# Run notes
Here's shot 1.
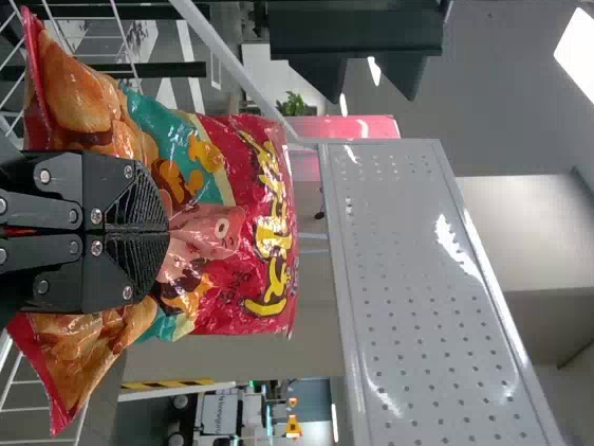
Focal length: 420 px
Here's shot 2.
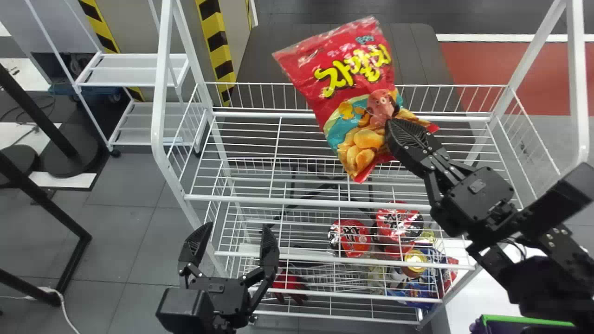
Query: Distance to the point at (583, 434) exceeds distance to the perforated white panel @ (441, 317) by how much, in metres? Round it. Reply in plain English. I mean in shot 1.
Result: The difference in camera distance, the point at (583, 434) minus the perforated white panel @ (441, 317), is 1.6 metres.
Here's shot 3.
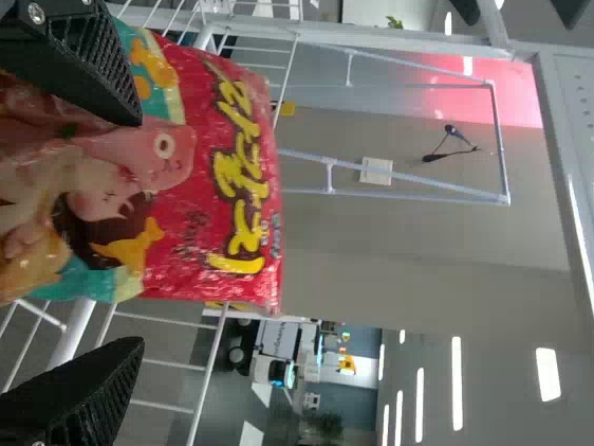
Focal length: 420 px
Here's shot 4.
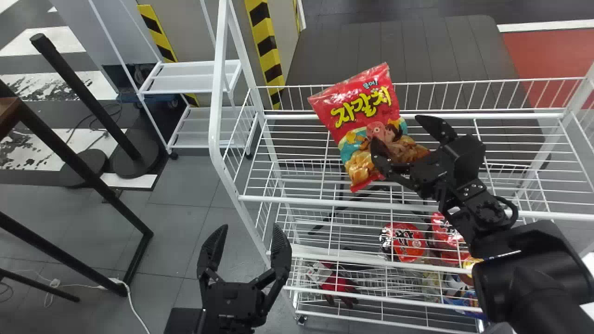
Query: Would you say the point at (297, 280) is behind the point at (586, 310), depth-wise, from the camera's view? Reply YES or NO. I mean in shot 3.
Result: YES
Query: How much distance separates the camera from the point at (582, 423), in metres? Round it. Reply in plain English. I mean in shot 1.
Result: The distance from the camera to the point at (582, 423) comes out to 2.0 metres.
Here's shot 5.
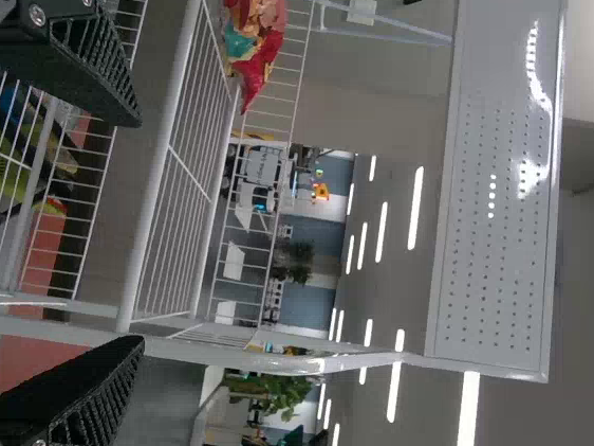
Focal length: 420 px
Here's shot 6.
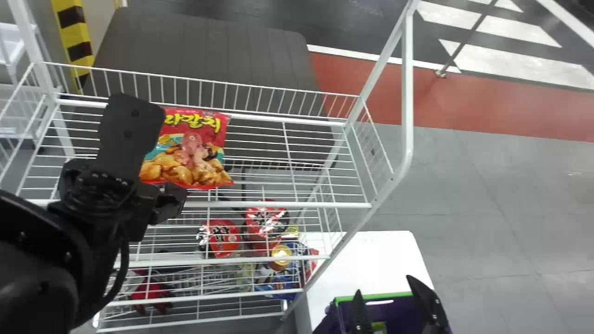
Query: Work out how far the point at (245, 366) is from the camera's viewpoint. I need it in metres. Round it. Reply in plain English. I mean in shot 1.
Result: The point at (245, 366) is at a depth of 2.0 metres.
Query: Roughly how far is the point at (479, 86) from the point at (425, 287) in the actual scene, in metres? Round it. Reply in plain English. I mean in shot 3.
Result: The distance of the point at (479, 86) from the point at (425, 287) is about 0.8 metres.
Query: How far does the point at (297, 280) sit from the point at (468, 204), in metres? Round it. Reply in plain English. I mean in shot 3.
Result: Between the point at (468, 204) and the point at (297, 280), the distance is 0.7 metres.
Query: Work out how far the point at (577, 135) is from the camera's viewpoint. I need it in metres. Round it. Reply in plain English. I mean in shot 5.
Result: Relative to the camera, the point at (577, 135) sits at a depth of 1.8 metres.
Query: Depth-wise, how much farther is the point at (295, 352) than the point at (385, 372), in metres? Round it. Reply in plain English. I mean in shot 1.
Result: How much farther the point at (295, 352) is than the point at (385, 372) from the camera: 1.5 metres.
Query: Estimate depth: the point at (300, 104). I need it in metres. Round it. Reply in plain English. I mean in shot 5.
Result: The photo places the point at (300, 104) at a depth of 2.0 metres.
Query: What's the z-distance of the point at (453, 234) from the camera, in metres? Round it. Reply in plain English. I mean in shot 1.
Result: Relative to the camera, the point at (453, 234) sits at a depth of 0.5 metres.
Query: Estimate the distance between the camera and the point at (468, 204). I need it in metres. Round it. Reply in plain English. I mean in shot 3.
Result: In camera coordinates, the point at (468, 204) has a depth of 1.5 metres.
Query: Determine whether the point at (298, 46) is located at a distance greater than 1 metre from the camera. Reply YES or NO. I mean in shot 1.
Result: YES
